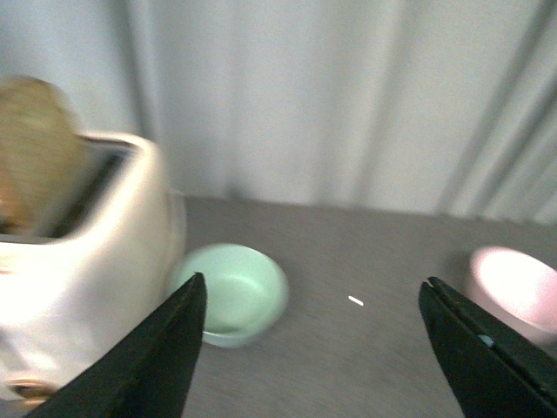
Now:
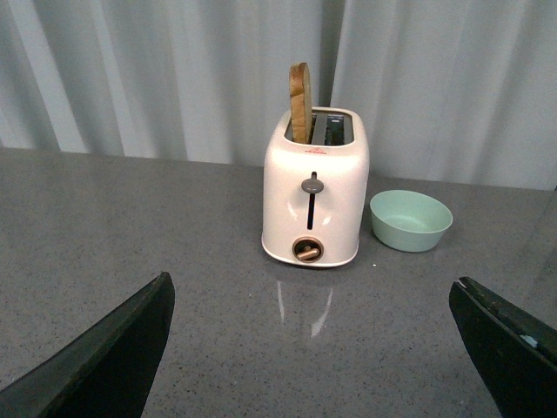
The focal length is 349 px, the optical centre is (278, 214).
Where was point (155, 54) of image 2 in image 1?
out of view
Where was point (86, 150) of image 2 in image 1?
out of view
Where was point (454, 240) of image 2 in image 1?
[295, 314]
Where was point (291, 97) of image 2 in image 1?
out of view
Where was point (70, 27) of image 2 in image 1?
out of view
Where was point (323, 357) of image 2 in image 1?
out of view
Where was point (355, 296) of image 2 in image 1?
out of view
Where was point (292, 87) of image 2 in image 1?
out of view
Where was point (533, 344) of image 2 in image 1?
on the gripper
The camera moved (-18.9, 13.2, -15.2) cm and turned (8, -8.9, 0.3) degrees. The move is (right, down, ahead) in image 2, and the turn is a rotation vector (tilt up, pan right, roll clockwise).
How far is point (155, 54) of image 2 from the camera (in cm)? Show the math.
In image 1: out of view, so can't triangulate
Estimated depth ≈ 65.6 cm
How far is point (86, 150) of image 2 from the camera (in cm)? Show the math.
In image 1: out of view, so can't triangulate
Estimated depth ≈ 78.5 cm
